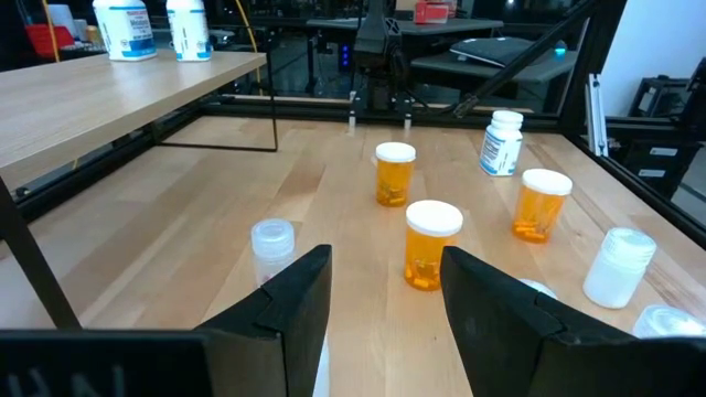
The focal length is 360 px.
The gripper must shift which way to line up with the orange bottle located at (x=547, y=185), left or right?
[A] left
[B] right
B

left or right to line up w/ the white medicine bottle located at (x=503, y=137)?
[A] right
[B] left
A

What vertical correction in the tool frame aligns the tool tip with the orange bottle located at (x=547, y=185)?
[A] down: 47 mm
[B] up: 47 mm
A

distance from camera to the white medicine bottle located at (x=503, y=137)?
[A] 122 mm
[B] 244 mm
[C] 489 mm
C

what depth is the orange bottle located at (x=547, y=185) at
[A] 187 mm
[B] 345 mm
B

